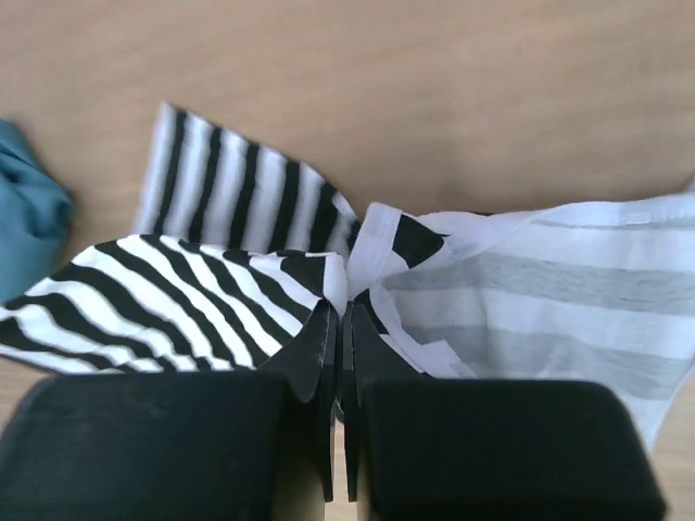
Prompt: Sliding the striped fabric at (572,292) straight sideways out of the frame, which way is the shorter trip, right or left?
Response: right

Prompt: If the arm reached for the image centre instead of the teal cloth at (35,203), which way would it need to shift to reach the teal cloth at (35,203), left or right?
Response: left

